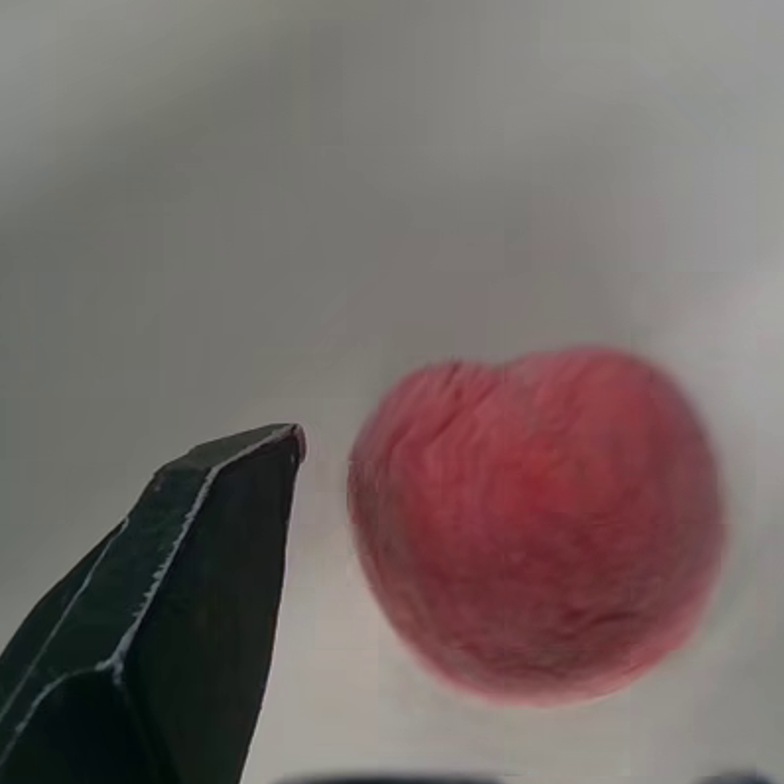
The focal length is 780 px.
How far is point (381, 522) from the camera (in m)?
0.11
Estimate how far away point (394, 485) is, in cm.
10.6
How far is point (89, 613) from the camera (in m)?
0.06
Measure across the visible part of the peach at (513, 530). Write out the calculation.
Physical size ≈ 5.4 cm
Opposite edges: (357, 547), (723, 508)
Apparent size = √((723 − 357)² + (547 − 508)²) = 368 px
